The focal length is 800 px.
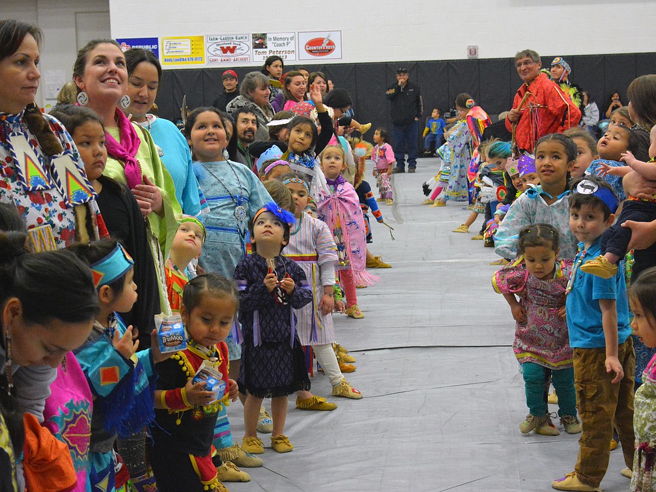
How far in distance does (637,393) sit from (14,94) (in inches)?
75.4

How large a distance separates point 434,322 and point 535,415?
1.98 m

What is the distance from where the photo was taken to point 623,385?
3053mm

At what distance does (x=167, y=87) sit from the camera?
1796 cm

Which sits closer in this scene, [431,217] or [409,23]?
[431,217]

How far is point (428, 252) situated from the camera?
8136mm

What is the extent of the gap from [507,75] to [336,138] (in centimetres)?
1221

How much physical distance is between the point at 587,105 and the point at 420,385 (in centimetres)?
1329

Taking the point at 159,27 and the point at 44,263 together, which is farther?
the point at 159,27

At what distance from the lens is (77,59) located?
2739 millimetres

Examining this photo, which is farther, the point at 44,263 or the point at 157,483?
the point at 157,483

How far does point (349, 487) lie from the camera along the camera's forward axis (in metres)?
3.09

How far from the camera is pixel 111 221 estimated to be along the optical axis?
2462mm

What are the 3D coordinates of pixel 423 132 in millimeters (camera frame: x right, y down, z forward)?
(2207, -2632, 18539)

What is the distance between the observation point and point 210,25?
1749 centimetres

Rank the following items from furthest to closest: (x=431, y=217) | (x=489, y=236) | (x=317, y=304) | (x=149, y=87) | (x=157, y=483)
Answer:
(x=431, y=217), (x=489, y=236), (x=317, y=304), (x=149, y=87), (x=157, y=483)

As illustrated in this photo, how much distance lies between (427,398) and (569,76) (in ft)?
47.8

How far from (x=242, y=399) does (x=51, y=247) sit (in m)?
1.81

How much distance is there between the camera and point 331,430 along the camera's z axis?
372 centimetres

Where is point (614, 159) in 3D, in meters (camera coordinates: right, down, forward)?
(1.31, -0.39, 3.66)

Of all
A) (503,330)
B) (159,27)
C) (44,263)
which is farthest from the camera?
(159,27)

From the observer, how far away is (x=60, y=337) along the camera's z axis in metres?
1.58

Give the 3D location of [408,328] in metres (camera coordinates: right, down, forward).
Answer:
(0.54, 0.56, 5.42)
